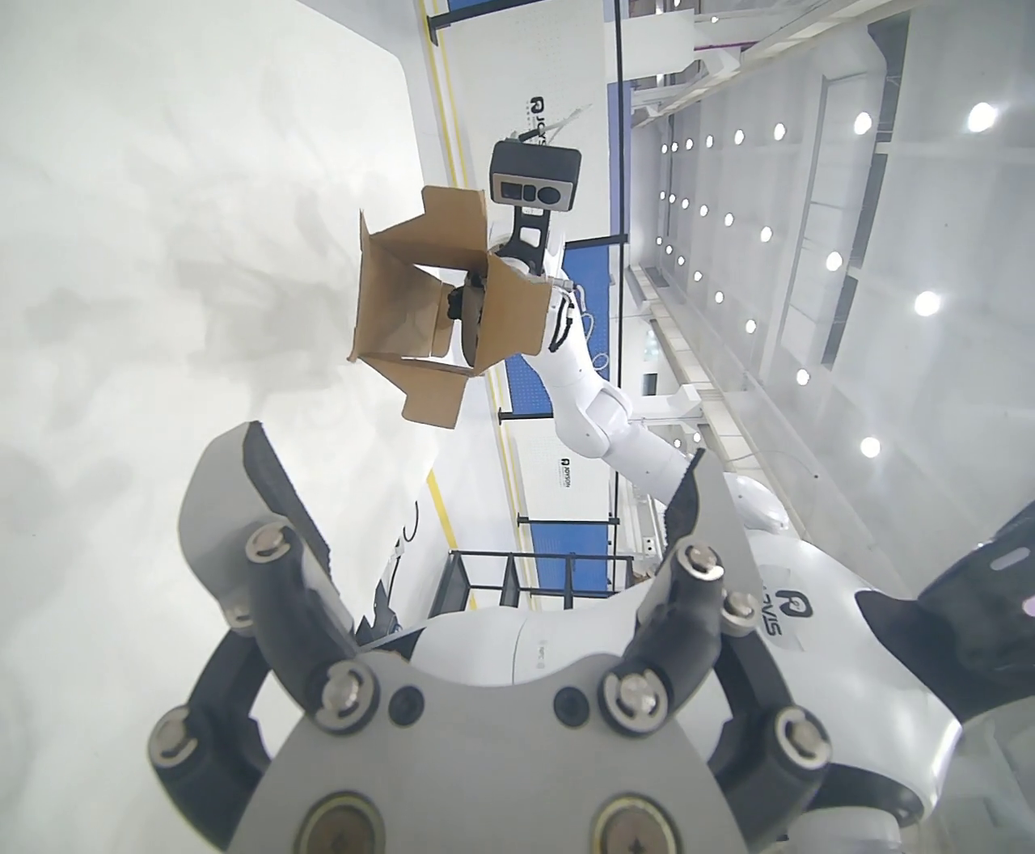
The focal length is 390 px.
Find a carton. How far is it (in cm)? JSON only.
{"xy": [404, 324], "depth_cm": 29.6}
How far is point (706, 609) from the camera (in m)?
0.069
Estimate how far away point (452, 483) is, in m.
2.510
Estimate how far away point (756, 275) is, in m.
4.752
